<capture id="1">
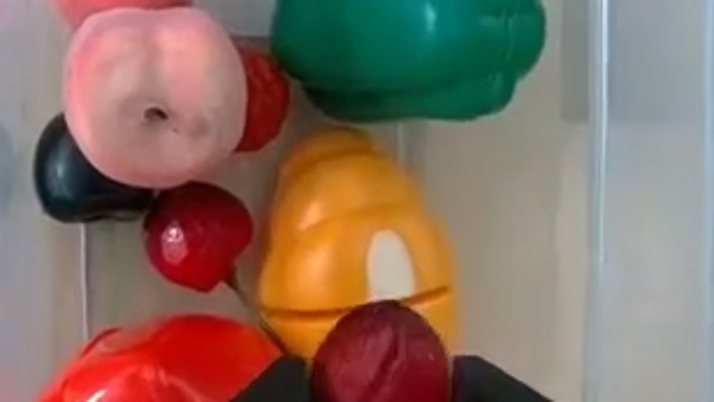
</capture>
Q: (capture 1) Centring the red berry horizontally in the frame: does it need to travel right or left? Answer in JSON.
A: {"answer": "right"}
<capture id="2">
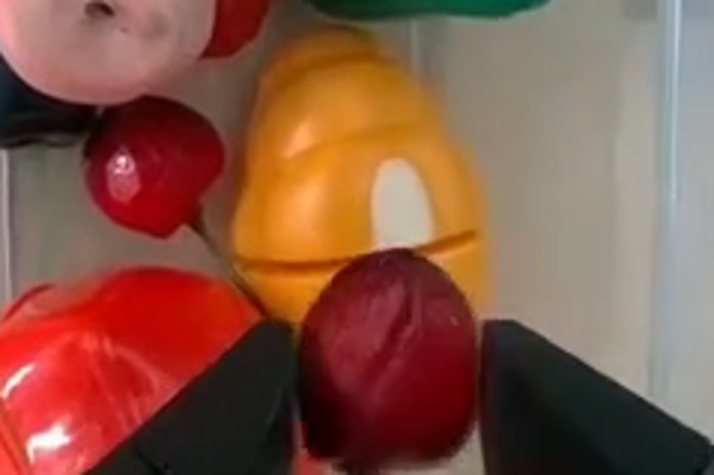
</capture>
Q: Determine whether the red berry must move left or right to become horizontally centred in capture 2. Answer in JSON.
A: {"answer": "right"}
